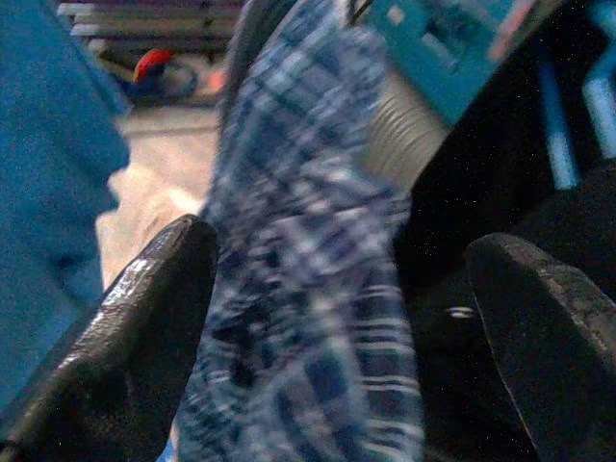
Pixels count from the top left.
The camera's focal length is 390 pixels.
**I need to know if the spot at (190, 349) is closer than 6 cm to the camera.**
no

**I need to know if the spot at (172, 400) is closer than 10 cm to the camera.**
yes

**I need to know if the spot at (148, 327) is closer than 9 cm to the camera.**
yes

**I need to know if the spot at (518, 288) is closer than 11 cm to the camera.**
yes

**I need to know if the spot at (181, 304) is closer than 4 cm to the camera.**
no

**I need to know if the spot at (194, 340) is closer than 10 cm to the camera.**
yes

